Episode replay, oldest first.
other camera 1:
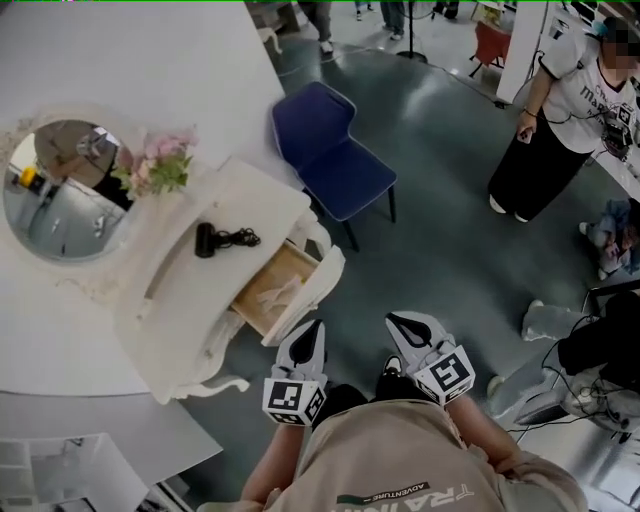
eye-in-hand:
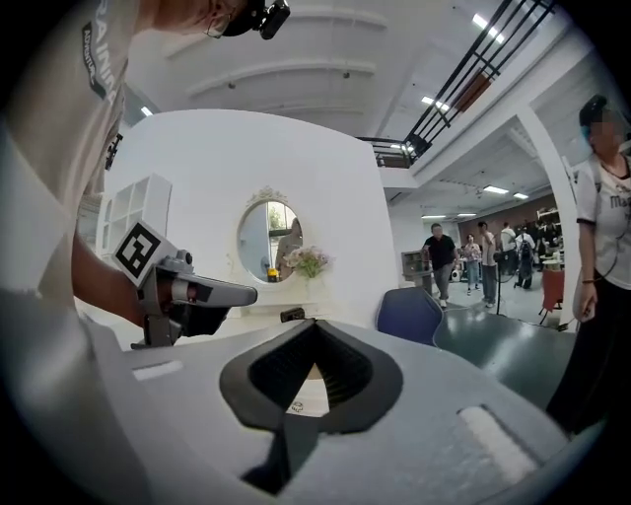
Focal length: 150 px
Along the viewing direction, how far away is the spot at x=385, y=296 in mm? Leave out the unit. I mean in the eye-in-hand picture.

921

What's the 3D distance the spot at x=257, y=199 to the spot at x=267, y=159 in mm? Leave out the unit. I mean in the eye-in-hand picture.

356

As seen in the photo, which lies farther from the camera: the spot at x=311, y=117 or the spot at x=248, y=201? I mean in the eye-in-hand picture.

spot at x=311, y=117

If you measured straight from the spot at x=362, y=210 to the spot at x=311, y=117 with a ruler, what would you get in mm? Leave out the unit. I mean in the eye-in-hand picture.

4369

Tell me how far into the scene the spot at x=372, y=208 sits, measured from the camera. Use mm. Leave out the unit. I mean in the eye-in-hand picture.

1023

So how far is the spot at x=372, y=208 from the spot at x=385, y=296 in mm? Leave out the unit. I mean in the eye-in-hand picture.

623

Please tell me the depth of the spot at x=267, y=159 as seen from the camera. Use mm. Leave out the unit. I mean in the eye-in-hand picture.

1010

